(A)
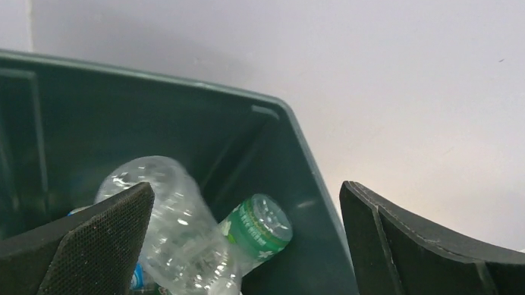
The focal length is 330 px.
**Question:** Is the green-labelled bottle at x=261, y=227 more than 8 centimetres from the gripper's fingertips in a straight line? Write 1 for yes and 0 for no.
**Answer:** 1

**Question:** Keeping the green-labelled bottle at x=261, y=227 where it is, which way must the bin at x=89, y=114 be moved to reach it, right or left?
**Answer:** right

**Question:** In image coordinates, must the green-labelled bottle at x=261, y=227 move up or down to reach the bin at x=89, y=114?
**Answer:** up

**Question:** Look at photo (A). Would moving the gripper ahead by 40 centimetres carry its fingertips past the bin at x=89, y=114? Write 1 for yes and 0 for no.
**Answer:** 1

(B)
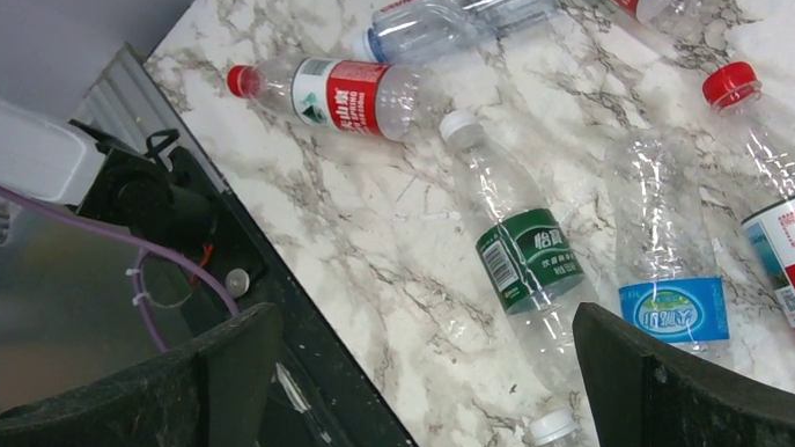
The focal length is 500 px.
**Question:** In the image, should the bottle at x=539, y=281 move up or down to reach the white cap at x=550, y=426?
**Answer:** down

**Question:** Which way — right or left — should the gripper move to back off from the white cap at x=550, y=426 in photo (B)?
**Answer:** left

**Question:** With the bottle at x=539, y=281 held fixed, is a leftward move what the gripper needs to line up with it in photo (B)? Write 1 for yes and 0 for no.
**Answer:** 0

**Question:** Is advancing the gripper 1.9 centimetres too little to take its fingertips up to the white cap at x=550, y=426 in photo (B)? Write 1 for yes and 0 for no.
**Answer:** 1

